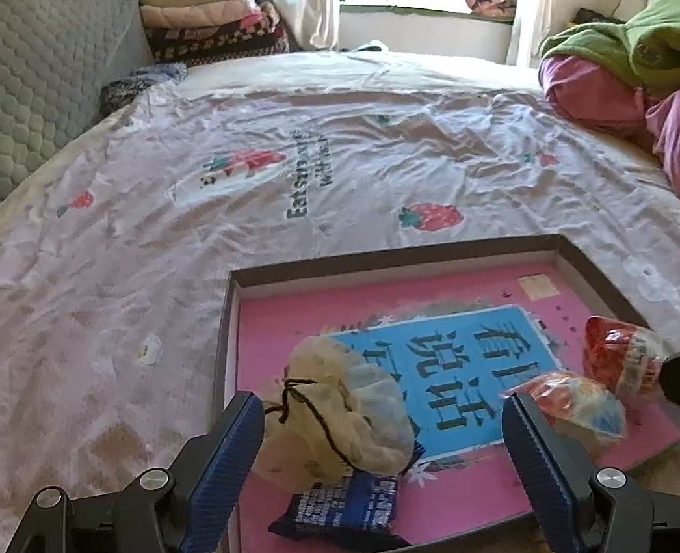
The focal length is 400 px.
Question: Has the dark blue snack packet seen at <342, 508> got more than 400 mm of space between it and the camera? Reply YES or NO.
Answer: NO

Question: Any idea how far the shallow brown-rimmed tray seen at <395, 257> is from the dark blue snack packet seen at <342, 508>? Use mm.
Answer: Roughly 211 mm

Question: Which sits further from the lens, the point at <465, 237> or the shallow brown-rimmed tray seen at <395, 257>?
Answer: The point at <465, 237>

Question: in the picture how much farther away the point at <363, 296> is than the point at <123, 365>
Use mm.
Answer: Roughly 59 mm

Question: What is the true 3D distance from the point at <123, 365> to the point at <465, 237>? Use mm.
Answer: Roughly 338 mm

Question: In this image, which is closer: the point at <514, 517> or the point at <58, 261>?
Answer: The point at <514, 517>

Question: farther from camera: the point at <467, 152> or the point at <163, 382>?
Answer: The point at <467, 152>

